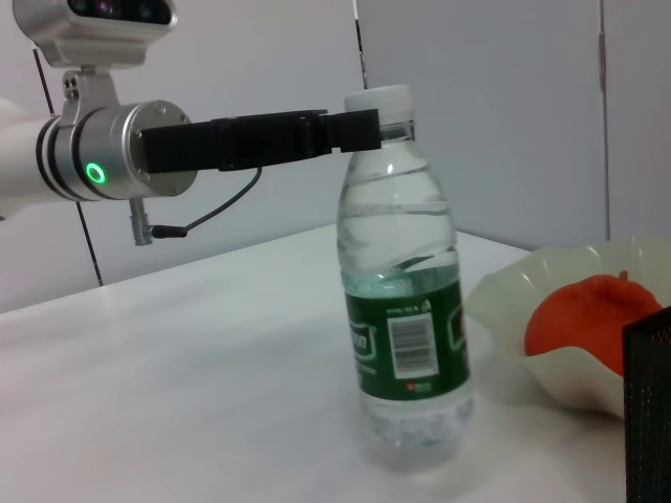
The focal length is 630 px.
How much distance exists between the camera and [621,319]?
0.37 meters

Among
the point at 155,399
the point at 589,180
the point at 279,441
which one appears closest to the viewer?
the point at 279,441

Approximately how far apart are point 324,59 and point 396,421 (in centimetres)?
62.5

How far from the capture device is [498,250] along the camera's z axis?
2.260 ft

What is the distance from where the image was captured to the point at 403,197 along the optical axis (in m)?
0.31

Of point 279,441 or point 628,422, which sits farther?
point 279,441

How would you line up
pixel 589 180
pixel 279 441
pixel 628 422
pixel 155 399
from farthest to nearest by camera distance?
pixel 589 180 → pixel 155 399 → pixel 279 441 → pixel 628 422

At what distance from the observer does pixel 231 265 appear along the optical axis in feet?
2.59

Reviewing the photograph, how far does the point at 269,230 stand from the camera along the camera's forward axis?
88.1cm

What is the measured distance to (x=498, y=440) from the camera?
37.1cm

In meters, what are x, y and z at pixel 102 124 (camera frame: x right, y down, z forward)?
(-0.125, -0.067, 0.333)

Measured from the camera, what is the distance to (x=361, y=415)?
41.8 centimetres

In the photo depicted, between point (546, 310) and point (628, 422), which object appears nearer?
point (628, 422)

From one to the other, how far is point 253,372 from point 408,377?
0.21 metres

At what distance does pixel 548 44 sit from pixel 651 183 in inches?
6.20

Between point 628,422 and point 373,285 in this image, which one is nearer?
point 628,422

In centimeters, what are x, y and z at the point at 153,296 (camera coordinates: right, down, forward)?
(-21.3, 4.8, 72.0)

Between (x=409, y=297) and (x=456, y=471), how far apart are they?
109mm

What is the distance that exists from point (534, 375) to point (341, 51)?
0.60 meters

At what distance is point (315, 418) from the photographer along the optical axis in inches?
16.68

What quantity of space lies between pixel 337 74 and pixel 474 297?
0.51 meters

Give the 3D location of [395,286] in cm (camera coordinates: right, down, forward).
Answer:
(2.6, 1.7, 31.4)

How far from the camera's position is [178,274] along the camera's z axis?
787 mm
